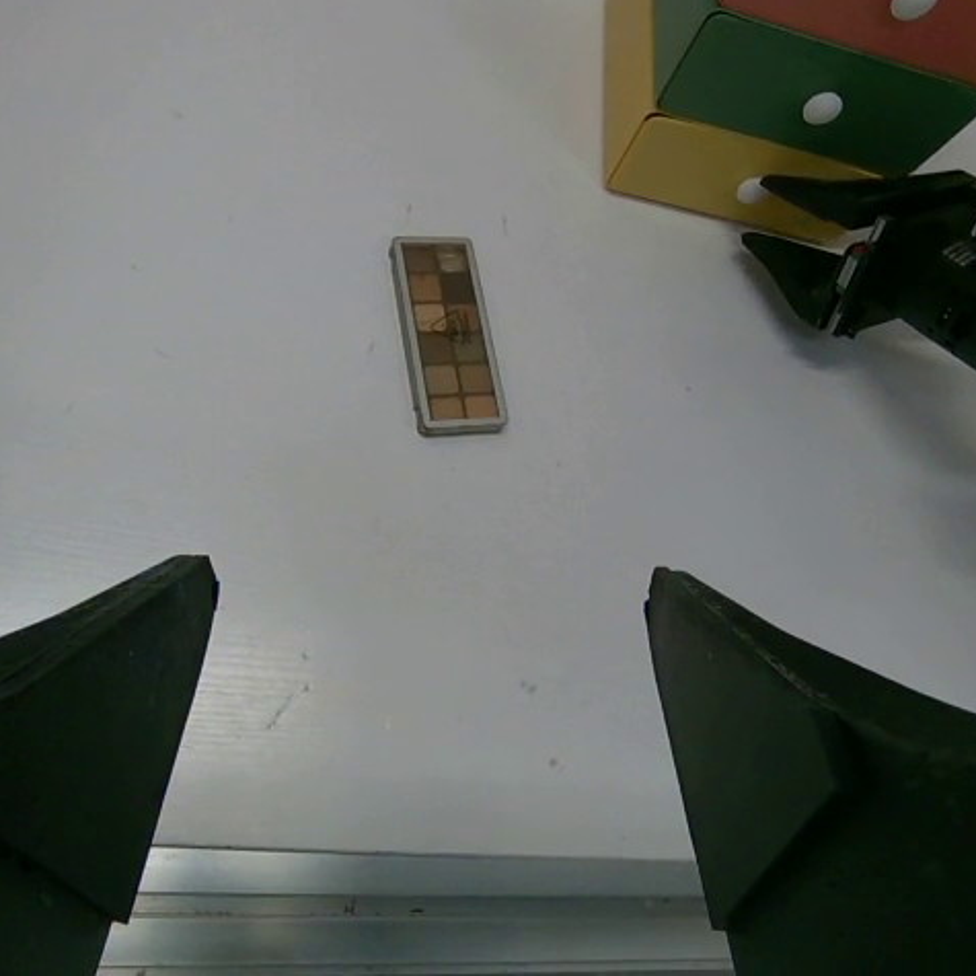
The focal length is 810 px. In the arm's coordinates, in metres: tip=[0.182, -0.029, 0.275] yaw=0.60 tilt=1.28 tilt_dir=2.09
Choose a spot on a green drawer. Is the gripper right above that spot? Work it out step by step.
Green drawer: at (738, 72)
Where the gripper would land: (301, 725)
Gap right in the picture ≈ 0.214 m
Gap up in the picture ≈ 0.362 m
Picture right, in the arm's axes = (cos(yaw), sin(yaw)) = (cos(0.60), sin(0.60)) = (0.825, 0.565)
Picture up, in the arm's axes = (-sin(yaw), cos(yaw)) = (-0.565, 0.825)
Move = gap right * picture right + gap up * picture up = 0.214 * (0.825, 0.565) + 0.362 * (-0.565, 0.825) = (-0.028, 0.420) m
New position = tip + move = (0.182, -0.029) + (-0.028, 0.420) = (0.154, 0.391) m
Length of the move = sqrt((-0.028)^2 + 0.420^2) = 0.421 m
Lined up (within 0.02 m)? 0.421 >= 0.02, so no
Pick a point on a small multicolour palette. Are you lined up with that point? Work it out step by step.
Small multicolour palette: at (442, 309)
Where the gripper would land: (301, 725)
Gap right in the picture ≈ 0.064 m
Gap up in the picture ≈ 0.243 m
Picture right, in the arm's axes = (cos(yaw), sin(yaw)) = (cos(0.60), sin(0.60)) = (0.825, 0.565)
Picture up, in the arm's axes = (-sin(yaw), cos(yaw)) = (-0.565, 0.825)
Move = gap right * picture right + gap up * picture up = 0.064 * (0.825, 0.565) + 0.243 * (-0.565, 0.825) = (-0.084, 0.237) m
New position = tip + move = (0.182, -0.029) + (-0.084, 0.237) = (0.098, 0.208) m
Length of the move = sqrt((-0.084)^2 + 0.237^2) = 0.251 m
Lined up (within 0.02 m)? 0.251 >= 0.02, so no
